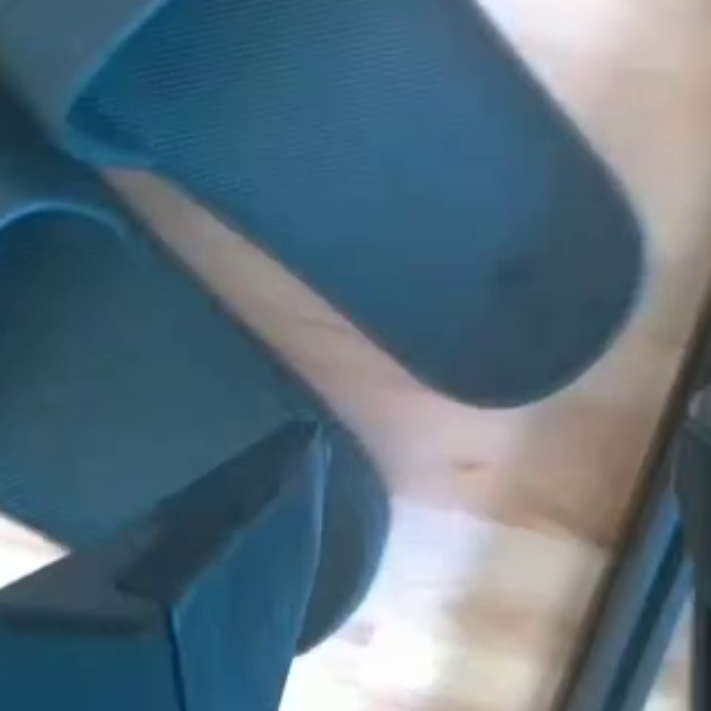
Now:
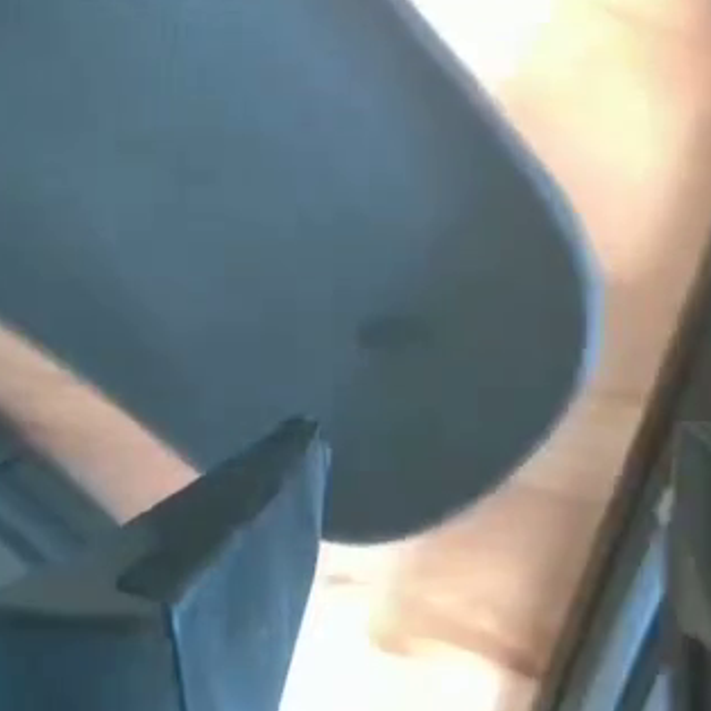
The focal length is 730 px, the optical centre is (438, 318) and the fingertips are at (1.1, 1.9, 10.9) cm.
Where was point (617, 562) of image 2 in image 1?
[659, 467]
